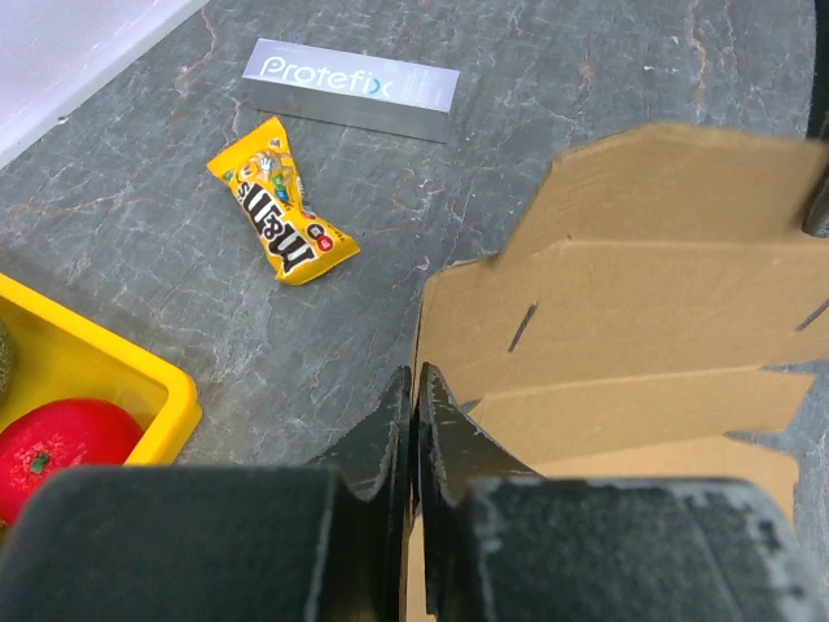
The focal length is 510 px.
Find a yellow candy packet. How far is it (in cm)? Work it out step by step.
Position in the image: (303, 246)
Endpoints: (240, 139), (324, 272)
Apparent size = sqrt((324 - 240)**2 + (272 - 139)**2) = 157 px
Real size ~ 12.4 cm
Distance from the camera = focal length * real size / apparent size = 510 * 12.4 / 157 = 40.3 cm
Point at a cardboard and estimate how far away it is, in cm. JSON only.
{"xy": [657, 275], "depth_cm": 19.8}
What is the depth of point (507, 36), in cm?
46.7
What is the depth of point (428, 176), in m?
0.413
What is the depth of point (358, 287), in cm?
37.8
